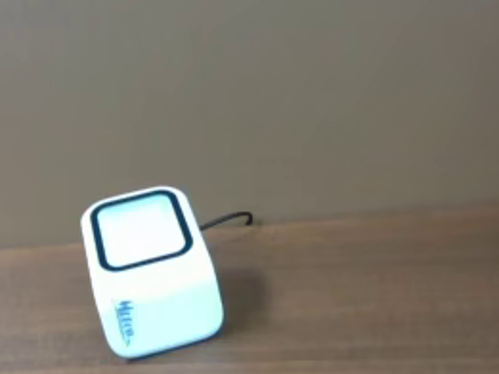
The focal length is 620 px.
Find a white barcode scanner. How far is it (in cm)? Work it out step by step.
Position in the image: (148, 252)
Endpoints: (91, 285), (208, 256)
Apparent size = √((208 - 91)² + (285 - 256)²) = 121 px
Physical size ≈ 8.8 cm
Depth = focal length · physical size / apparent size = 620 · 8.8 / 121 = 45.1 cm
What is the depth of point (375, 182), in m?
0.610
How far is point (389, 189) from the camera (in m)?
0.611
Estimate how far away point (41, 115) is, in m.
0.633
